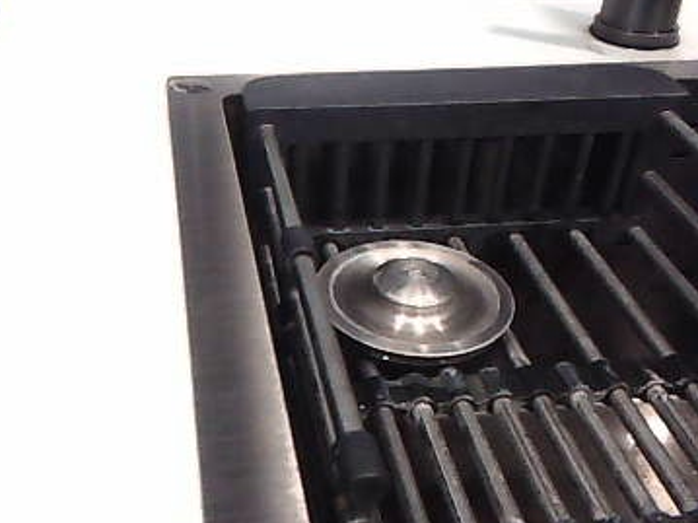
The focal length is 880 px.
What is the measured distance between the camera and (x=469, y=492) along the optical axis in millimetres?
313

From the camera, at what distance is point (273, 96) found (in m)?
0.402

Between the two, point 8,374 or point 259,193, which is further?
point 259,193

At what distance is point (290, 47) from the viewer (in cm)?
47.1

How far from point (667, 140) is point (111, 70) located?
10.65 inches

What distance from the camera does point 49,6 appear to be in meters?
0.497

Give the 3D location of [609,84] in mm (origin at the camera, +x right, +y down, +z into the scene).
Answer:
(124, -84, 430)

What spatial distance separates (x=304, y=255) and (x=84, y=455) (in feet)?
0.388

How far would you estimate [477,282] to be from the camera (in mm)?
389

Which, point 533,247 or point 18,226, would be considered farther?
point 533,247

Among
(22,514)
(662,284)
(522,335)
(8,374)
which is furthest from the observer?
(662,284)

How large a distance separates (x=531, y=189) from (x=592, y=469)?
162 mm

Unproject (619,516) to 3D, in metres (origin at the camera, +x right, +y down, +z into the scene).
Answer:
(0.090, 0.085, 0.296)

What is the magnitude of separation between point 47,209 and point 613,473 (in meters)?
0.223

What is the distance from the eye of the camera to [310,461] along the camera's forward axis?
249mm

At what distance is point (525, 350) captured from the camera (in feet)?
1.281

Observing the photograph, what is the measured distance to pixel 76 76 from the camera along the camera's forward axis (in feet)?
1.378
